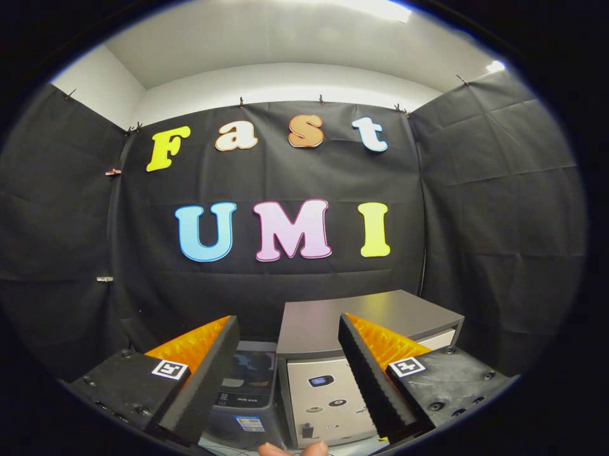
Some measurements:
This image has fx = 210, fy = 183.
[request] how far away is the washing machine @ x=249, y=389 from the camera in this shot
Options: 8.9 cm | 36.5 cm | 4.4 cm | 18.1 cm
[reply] 36.5 cm
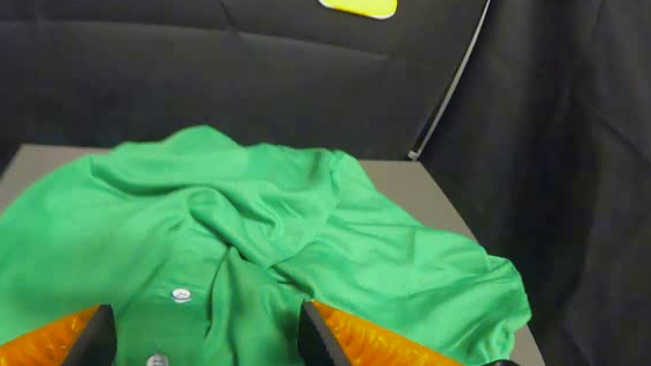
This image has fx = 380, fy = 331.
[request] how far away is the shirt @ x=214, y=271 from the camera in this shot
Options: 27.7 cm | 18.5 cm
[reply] 18.5 cm
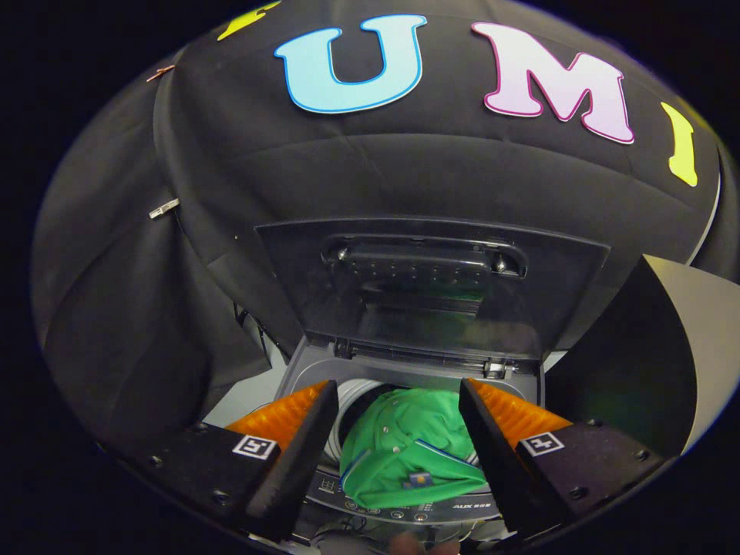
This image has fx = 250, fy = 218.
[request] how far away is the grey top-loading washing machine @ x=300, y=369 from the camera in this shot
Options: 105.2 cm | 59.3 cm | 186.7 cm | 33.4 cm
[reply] 33.4 cm
